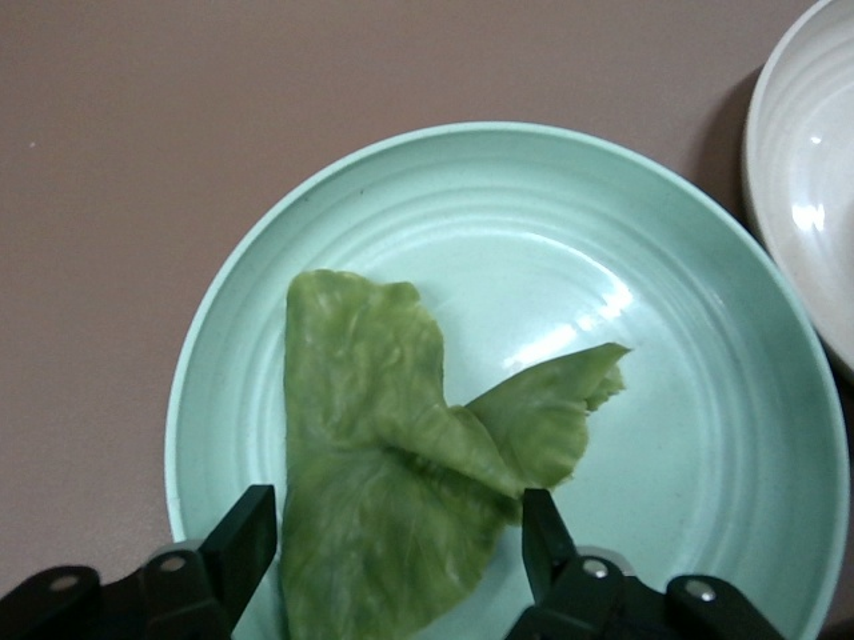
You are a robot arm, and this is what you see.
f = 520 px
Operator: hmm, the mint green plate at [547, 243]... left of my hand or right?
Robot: Right.
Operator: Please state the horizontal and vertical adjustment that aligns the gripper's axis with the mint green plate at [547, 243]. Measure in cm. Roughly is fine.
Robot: Right by 5 centimetres / up by 9 centimetres.
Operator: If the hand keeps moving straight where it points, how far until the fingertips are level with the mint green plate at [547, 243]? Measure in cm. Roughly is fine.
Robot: 3 centimetres.
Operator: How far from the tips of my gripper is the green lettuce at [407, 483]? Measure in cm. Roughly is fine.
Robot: 2 centimetres.
